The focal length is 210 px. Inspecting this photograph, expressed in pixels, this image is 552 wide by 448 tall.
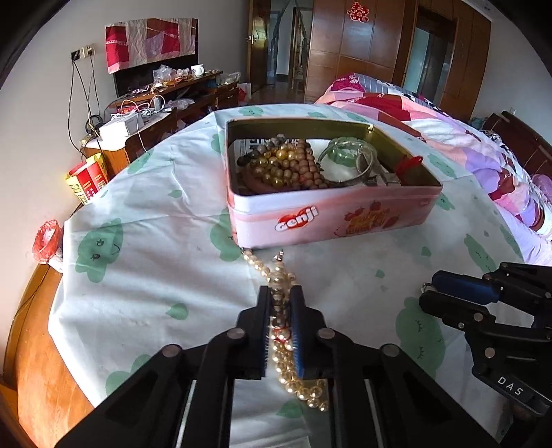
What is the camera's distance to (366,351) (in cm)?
6.6

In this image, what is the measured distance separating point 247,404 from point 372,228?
15.6 centimetres

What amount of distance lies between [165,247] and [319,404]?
0.139 m

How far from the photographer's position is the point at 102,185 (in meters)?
0.840

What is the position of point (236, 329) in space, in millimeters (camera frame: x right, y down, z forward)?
(-17, 37, 78)

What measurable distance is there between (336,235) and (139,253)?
148 mm

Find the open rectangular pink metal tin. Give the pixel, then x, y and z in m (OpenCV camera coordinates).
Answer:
(331, 220), at (0.037, -0.012, 0.147)

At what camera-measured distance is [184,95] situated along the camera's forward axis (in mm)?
1241

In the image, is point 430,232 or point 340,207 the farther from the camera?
point 430,232

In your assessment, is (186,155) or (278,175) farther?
(186,155)

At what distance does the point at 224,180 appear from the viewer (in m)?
0.202

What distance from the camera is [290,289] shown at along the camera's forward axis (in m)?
0.111

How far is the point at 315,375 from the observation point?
63 millimetres

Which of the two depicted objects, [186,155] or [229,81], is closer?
[186,155]

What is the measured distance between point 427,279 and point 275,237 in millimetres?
130

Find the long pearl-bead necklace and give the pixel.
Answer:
(276, 275)

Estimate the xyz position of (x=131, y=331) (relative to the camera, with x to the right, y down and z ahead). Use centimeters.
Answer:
(-8.3, 5.3, 9.1)

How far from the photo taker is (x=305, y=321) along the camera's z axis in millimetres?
86

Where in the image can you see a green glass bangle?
[346,153]

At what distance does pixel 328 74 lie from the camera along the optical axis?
223.0 centimetres
